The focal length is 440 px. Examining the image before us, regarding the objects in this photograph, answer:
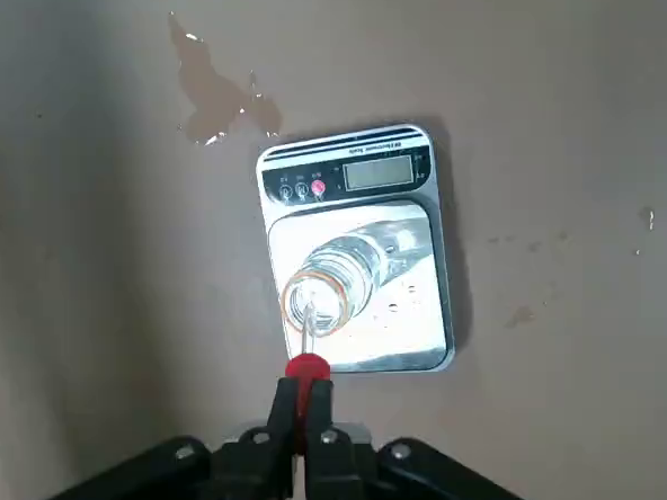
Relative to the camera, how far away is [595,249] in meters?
0.34

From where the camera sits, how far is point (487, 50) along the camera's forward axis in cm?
32.6

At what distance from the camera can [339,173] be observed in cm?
35.4

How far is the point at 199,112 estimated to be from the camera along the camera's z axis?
39.6 cm

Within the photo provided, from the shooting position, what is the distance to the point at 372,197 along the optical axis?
350mm

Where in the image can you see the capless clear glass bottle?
(347, 273)

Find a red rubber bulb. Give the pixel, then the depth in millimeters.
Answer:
[309,367], 161 millimeters

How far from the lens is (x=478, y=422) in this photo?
0.39m

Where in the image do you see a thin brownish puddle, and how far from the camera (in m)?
(219,94), 0.388 m

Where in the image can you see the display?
(378, 175)

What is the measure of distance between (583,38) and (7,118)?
543 millimetres

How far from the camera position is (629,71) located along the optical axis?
306 mm

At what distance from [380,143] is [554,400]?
0.26m

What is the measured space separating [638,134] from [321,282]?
255mm

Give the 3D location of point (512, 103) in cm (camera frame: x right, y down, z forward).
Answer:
(13.5, -11.2, 32.9)

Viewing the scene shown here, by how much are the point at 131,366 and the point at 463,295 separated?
0.36 m

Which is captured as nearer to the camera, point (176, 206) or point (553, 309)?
point (553, 309)

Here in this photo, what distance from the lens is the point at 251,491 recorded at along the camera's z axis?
8.3cm

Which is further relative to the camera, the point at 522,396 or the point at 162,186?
the point at 162,186

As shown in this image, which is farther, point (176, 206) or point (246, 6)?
point (176, 206)

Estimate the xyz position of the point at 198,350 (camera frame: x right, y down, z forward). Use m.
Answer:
(-0.140, 0.105, 0.452)
